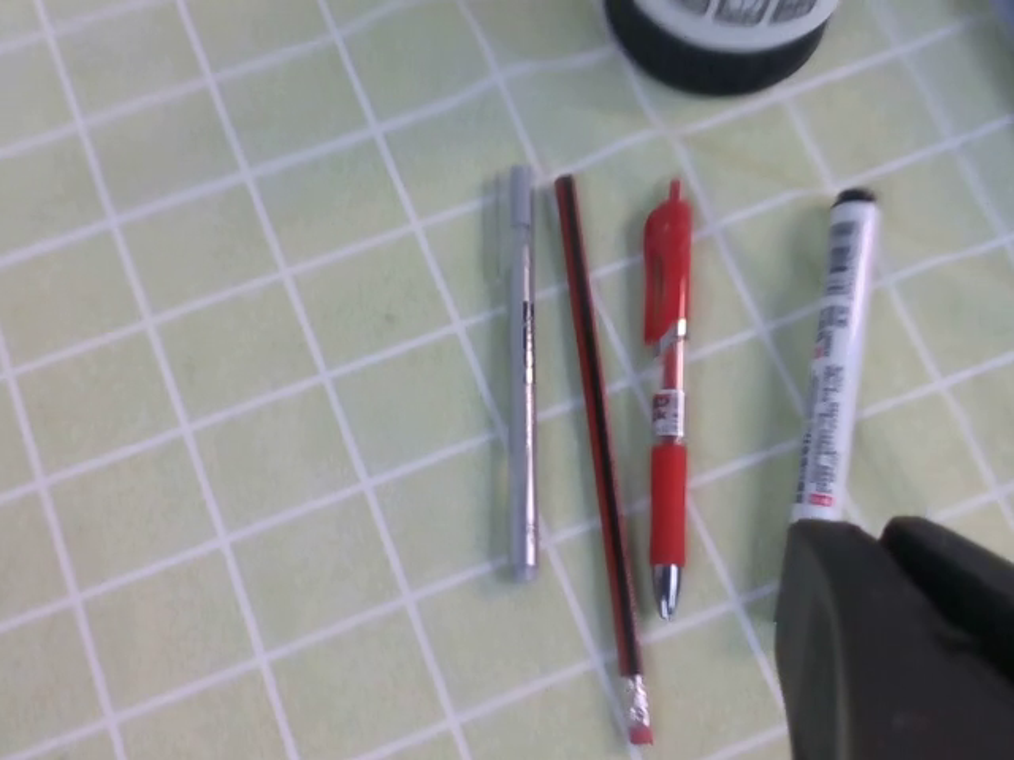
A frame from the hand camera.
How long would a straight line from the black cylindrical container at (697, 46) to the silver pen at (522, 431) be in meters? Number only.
0.140

